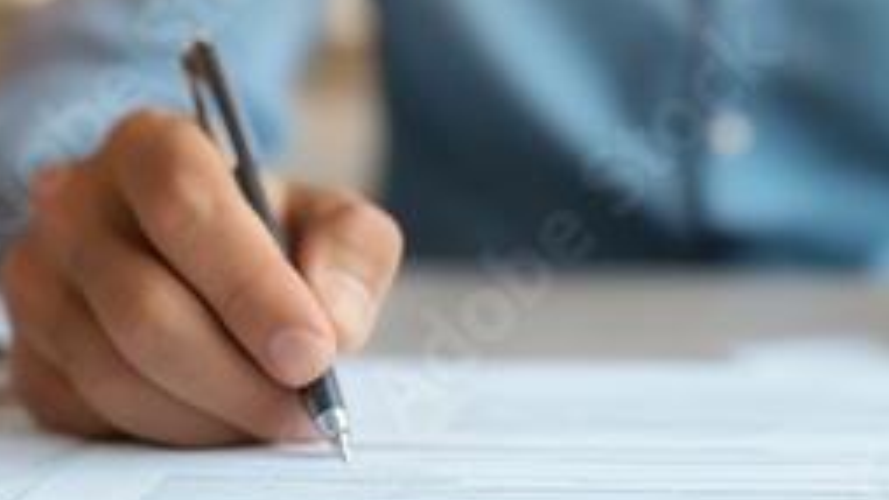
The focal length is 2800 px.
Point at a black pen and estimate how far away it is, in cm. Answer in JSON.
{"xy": [253, 187], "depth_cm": 63.4}
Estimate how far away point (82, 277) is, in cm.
62.9
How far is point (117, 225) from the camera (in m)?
0.637
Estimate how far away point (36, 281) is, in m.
0.645
